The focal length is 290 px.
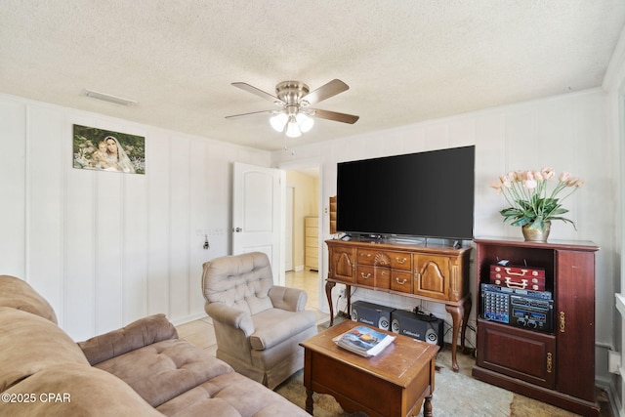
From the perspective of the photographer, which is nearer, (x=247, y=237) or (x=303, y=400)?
(x=303, y=400)

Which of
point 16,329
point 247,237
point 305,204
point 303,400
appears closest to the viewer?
point 16,329

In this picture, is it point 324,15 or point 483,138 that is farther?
point 483,138

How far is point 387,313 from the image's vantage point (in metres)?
3.08

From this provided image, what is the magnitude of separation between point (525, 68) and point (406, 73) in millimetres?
811

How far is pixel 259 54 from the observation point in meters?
1.84

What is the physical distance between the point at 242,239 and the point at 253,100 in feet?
6.99

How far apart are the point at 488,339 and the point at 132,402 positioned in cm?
256

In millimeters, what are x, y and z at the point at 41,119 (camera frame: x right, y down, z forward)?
(-2525, -828, 2701)

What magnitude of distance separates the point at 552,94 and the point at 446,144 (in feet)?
3.00

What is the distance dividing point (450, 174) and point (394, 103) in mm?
855

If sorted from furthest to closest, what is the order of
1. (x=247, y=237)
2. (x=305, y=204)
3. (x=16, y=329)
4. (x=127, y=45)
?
(x=305, y=204) > (x=247, y=237) > (x=127, y=45) > (x=16, y=329)

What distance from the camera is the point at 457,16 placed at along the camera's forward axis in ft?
4.89

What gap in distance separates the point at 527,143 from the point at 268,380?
3.00 m

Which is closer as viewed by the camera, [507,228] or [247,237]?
[507,228]

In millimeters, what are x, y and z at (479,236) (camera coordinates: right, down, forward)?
(1607, 272, 2781)

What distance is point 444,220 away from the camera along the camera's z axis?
276 centimetres

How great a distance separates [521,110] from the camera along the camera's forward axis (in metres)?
2.66

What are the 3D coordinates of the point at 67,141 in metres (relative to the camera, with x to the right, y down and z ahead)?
(-2.41, -0.67, 2.86)

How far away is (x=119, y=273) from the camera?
318 cm

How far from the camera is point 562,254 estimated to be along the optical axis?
2066 millimetres

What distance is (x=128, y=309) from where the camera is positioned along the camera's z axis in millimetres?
3234

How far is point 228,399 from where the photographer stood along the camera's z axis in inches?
54.6
